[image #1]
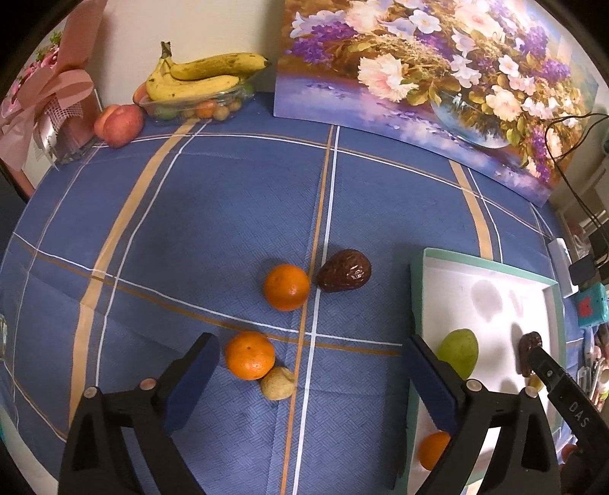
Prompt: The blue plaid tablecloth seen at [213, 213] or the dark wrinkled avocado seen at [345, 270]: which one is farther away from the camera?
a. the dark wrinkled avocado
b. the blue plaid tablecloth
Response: b

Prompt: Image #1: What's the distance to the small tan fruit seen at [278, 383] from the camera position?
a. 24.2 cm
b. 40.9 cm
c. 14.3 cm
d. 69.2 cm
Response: c

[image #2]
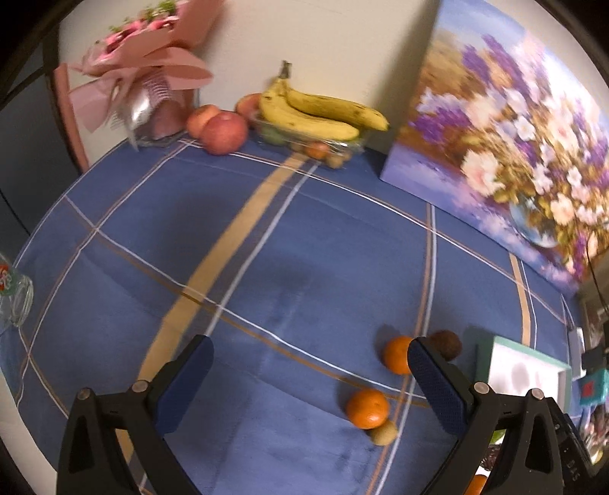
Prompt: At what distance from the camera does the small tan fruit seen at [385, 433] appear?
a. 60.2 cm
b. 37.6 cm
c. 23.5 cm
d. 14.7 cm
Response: d

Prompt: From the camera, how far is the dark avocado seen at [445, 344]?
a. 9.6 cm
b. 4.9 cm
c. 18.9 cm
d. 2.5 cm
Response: c

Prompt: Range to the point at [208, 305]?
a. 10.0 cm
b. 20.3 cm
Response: b

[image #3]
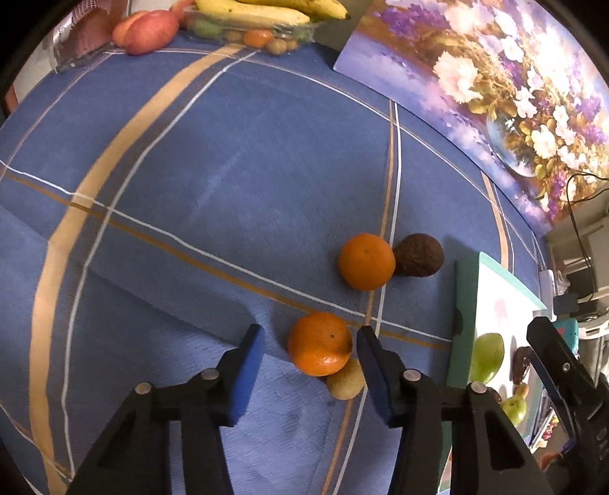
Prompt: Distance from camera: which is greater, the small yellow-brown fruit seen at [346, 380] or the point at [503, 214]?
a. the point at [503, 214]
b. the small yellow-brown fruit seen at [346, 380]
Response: a

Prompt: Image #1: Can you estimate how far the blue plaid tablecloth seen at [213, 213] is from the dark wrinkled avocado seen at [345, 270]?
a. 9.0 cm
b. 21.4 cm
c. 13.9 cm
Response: c

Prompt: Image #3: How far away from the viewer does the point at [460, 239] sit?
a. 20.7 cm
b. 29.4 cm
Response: a

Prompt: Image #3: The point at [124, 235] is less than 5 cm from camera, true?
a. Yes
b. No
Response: b

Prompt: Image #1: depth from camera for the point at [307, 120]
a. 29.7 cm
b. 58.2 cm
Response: a

